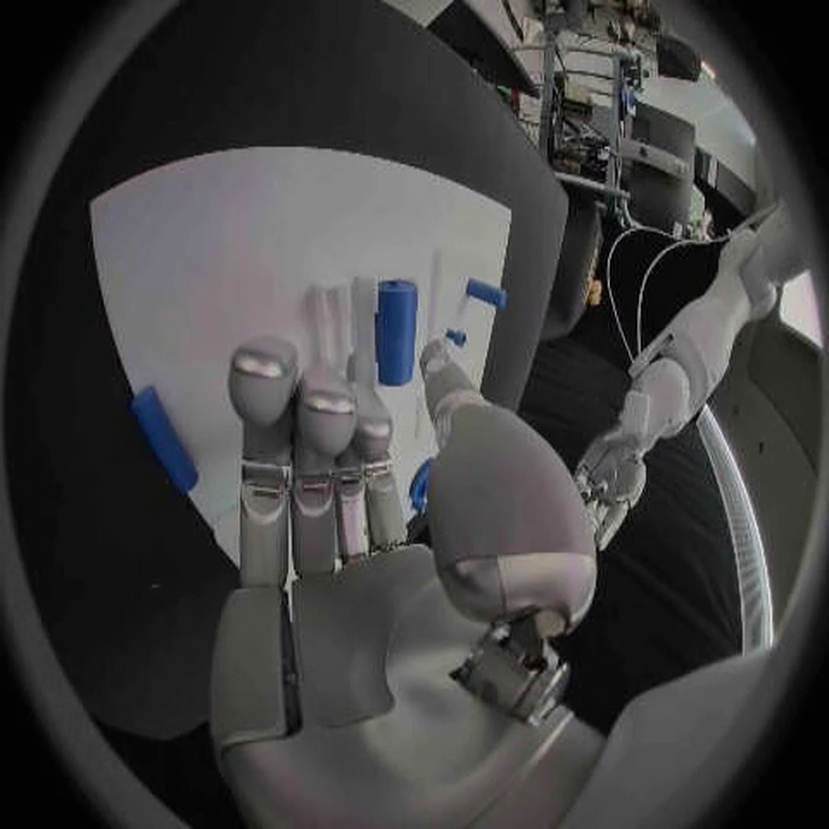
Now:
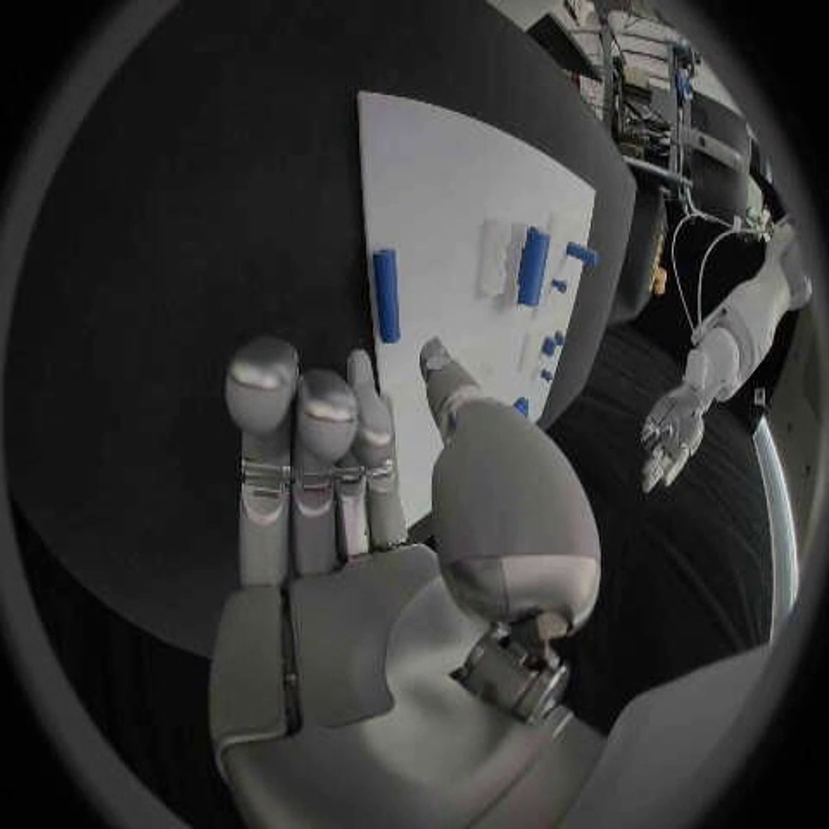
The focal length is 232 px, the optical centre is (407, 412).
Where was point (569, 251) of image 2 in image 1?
[469, 291]
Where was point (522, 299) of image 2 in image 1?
[383, 381]
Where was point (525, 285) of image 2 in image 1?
[384, 364]
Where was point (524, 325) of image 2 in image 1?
[409, 394]
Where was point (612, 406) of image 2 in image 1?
[550, 420]
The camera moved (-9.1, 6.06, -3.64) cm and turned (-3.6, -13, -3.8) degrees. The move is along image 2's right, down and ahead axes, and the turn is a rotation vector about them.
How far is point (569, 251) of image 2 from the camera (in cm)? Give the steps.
In image 1: (469, 291)
Lens distortion: too large to triangulate
Depth by eye ≈ 23.4 cm
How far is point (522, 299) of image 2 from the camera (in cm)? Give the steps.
In image 1: (383, 381)
Lens distortion: too large to triangulate
Depth by eye ≈ 20.3 cm
